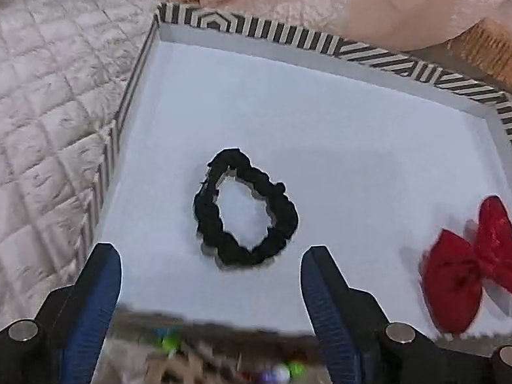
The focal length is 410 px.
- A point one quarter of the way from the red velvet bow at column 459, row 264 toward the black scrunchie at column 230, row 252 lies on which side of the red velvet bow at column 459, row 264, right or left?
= left
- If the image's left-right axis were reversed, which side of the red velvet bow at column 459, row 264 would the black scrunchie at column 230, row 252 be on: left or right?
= right
